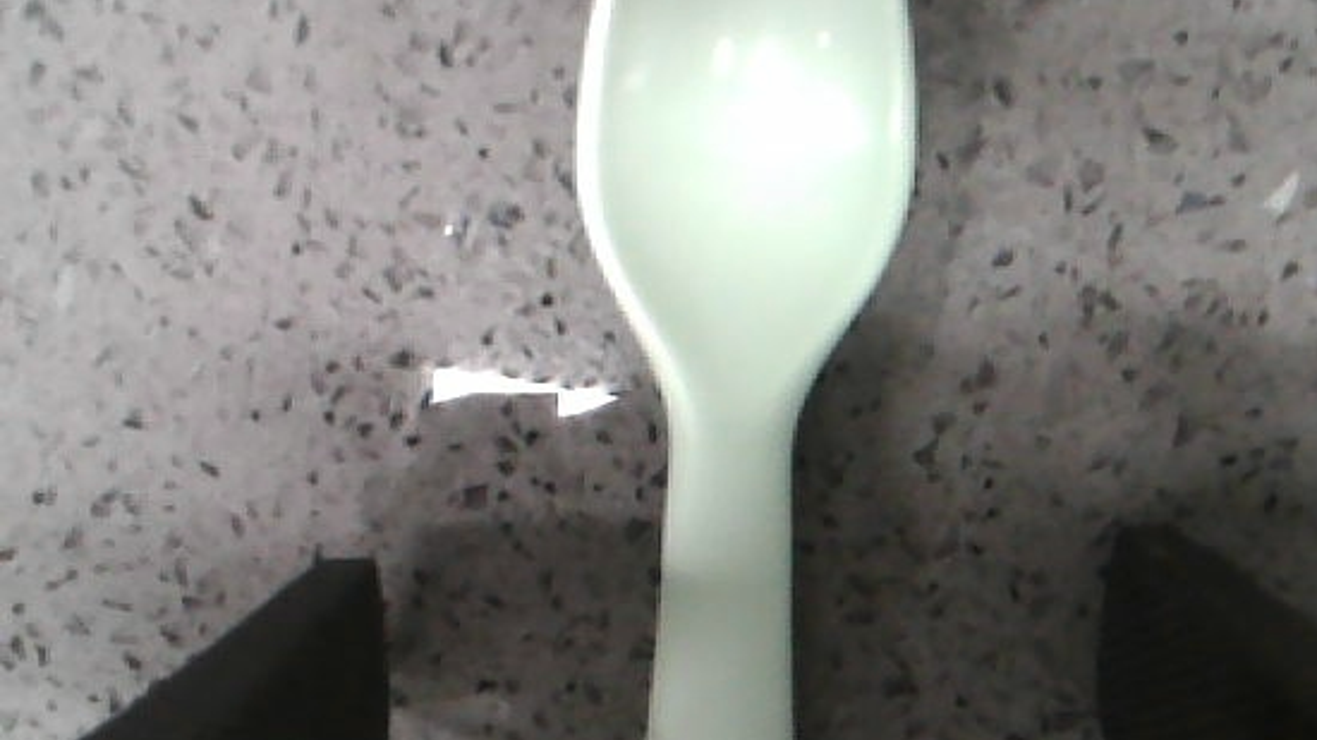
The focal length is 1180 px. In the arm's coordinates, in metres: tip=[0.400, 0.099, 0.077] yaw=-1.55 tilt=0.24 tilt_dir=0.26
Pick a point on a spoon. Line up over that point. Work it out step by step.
Spoon: at (748, 80)
Going straight down, the gripper lands at: (743, 618)
Offset right in the picture ≈ -0.001 m
Offset up in the picture ≈ 0.054 m
Picture right, in the arm's axes = (cos(yaw), sin(yaw)) = (cos(-1.55), sin(-1.55)) = (0.021, -1.000)
Picture up, in the arm's axes = (-sin(yaw), cos(yaw)) = (1.000, 0.021)
Move = offset right × picture right + offset up × picture up = -0.001 × (0.021, -1.000) + 0.054 × (1.000, 0.021) = (0.054, 0.002) m
Target = tip + move = (0.400, 0.099) + (0.054, 0.002) = (0.454, 0.101) m
Distance to move = √(0.054² + 0.002²) = 0.054 m
Lined up before the move (within 0.02 m)? 0.054 ≥ 0.02, so no
